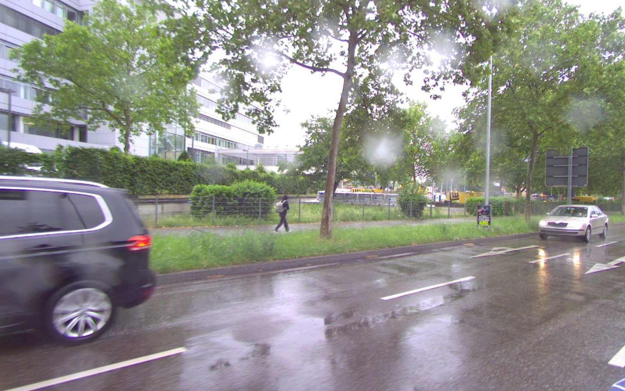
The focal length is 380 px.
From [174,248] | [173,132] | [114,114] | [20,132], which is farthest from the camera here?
[173,132]

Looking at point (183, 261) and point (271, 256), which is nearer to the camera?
point (183, 261)

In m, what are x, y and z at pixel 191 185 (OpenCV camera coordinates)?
(-7.26, -0.57, 22.90)

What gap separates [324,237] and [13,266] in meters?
8.47

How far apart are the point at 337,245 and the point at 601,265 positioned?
6310mm

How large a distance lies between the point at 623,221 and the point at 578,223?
1835cm

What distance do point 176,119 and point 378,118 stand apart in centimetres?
2338

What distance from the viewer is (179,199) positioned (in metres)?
20.6

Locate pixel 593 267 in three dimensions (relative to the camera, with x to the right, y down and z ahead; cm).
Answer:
(654, 162, 868)

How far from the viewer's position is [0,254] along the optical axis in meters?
3.52

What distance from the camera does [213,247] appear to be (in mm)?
8426

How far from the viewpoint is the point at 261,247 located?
809 centimetres

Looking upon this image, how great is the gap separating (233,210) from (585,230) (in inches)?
614

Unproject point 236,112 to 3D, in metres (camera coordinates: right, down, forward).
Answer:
(-2.48, -2.59, 12.33)

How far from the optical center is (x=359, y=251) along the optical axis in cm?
990

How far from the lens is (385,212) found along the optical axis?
25.8 metres

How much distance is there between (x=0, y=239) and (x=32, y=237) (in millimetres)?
289

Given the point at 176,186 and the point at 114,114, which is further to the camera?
the point at 114,114

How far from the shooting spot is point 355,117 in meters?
13.5

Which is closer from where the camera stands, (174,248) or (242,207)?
(174,248)

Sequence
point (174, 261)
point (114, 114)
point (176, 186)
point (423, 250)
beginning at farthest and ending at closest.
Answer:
point (114, 114) > point (176, 186) > point (423, 250) > point (174, 261)

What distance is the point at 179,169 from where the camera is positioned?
852 inches

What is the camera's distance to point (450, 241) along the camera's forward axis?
1267cm
